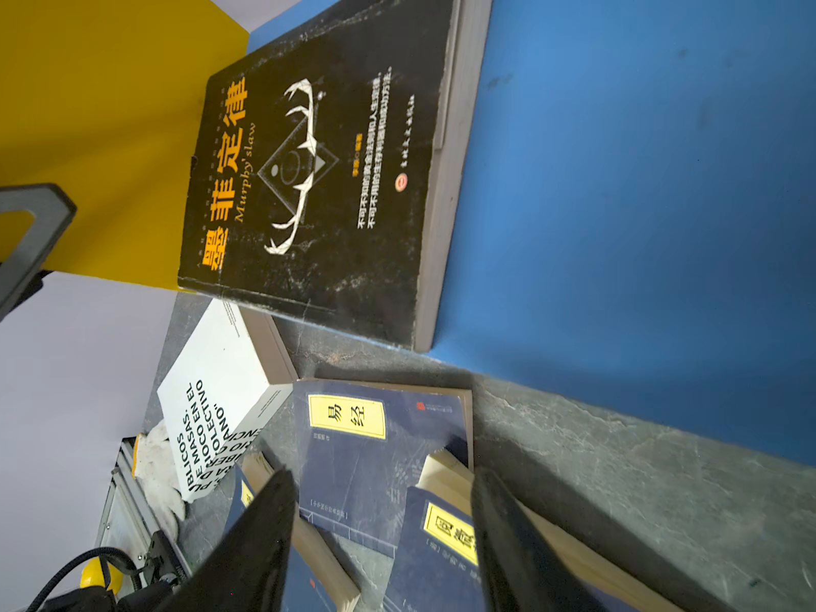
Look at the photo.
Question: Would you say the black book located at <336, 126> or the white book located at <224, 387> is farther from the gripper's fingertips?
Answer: the white book

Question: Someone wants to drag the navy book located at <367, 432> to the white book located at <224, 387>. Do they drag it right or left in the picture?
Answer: left

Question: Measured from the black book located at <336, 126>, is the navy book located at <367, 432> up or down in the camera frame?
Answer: down

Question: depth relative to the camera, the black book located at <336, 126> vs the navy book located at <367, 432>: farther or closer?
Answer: closer

